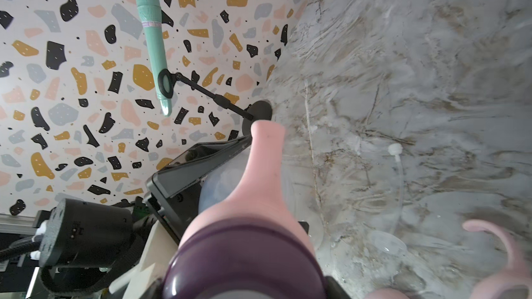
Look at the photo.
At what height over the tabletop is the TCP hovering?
30.4 centimeters
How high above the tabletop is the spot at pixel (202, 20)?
21.9 centimeters
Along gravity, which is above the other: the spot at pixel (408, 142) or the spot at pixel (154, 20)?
The spot at pixel (154, 20)
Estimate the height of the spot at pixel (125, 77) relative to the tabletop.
33.8 centimeters
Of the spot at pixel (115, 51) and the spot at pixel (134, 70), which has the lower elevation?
The spot at pixel (134, 70)
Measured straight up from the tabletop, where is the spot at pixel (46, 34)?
50.1 centimeters
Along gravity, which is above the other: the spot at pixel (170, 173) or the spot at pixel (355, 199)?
The spot at pixel (170, 173)
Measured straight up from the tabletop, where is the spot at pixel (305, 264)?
30.4 centimeters
